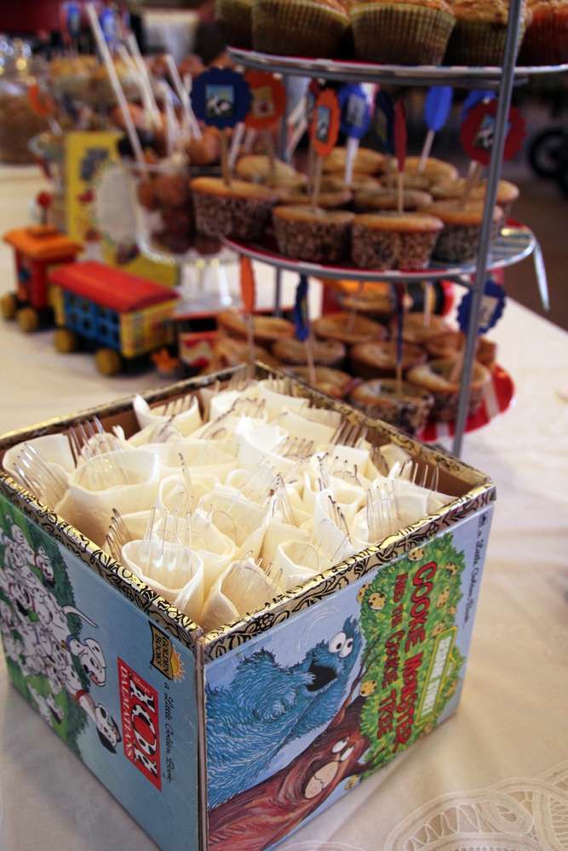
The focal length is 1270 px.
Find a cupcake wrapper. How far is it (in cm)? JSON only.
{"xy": [478, 43], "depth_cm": 92.2}
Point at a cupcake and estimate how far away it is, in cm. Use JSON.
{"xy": [393, 240], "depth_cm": 96.7}
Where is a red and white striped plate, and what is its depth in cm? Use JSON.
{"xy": [485, 410], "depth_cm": 110.4}
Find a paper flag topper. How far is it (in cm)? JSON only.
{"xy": [400, 134], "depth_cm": 94.6}
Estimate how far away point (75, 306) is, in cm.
126.9
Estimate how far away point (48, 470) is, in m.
0.759
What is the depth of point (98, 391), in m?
1.212
